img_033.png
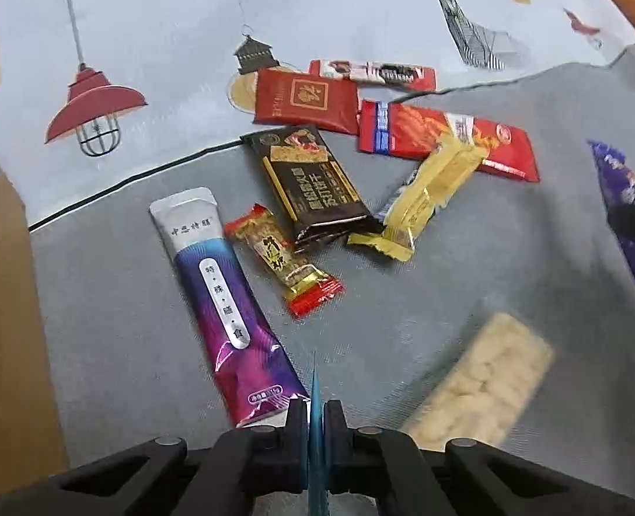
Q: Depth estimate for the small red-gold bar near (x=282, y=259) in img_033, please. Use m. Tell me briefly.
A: Roughly 0.225 meters from the viewpoint.
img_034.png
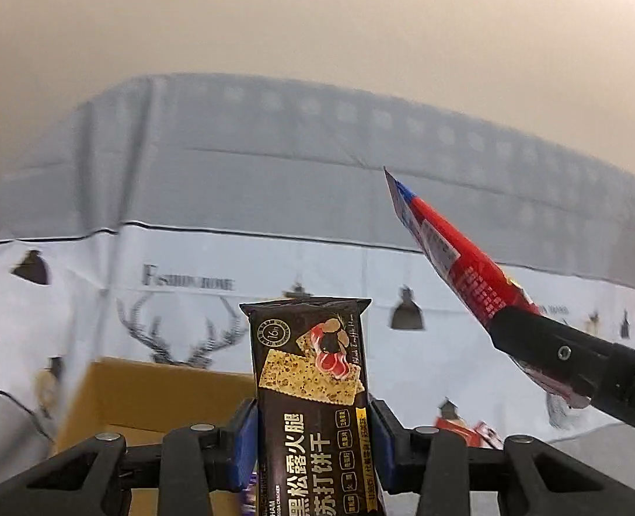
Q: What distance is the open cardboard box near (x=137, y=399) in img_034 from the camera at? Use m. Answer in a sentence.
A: It's about 0.421 meters away.
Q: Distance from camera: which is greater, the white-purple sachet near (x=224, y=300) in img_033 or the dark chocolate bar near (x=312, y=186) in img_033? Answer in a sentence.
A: I'd go with the dark chocolate bar.
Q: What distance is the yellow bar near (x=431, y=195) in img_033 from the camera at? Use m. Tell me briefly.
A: 0.249 meters, roughly.
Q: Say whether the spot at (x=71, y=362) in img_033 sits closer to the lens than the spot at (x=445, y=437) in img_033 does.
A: No.
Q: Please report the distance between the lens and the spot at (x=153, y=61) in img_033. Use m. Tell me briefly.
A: Approximately 0.282 meters.
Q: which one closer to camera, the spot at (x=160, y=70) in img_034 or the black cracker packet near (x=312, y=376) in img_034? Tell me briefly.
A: The black cracker packet near (x=312, y=376) in img_034, it seems.
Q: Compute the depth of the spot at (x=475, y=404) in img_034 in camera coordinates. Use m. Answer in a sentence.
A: It's roughly 0.593 meters from the lens.
